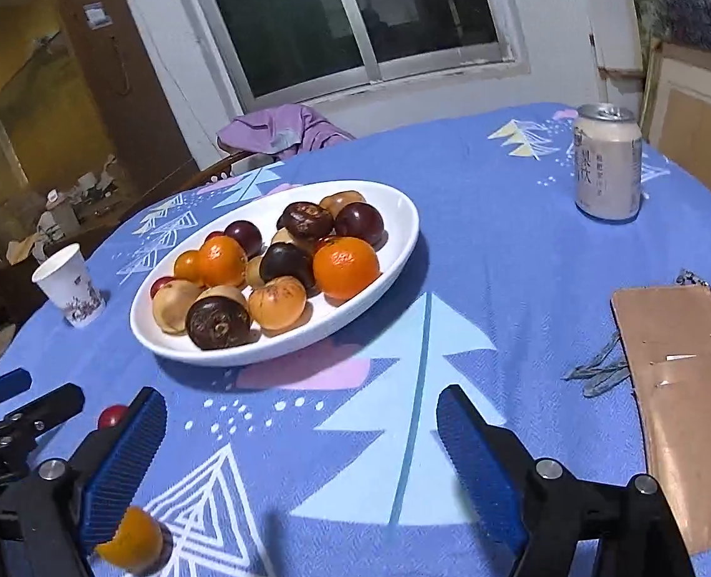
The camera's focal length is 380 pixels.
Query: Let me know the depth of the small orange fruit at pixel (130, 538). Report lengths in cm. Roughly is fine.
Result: It's roughly 13 centimetres from the lens.
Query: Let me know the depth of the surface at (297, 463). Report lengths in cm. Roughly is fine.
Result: It's roughly 18 centimetres from the lens.
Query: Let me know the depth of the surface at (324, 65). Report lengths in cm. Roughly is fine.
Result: It's roughly 134 centimetres from the lens.
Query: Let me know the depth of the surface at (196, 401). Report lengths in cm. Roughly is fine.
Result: It's roughly 24 centimetres from the lens.
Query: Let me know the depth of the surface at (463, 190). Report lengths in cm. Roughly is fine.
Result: It's roughly 38 centimetres from the lens.
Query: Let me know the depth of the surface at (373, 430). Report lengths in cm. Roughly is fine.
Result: It's roughly 19 centimetres from the lens.
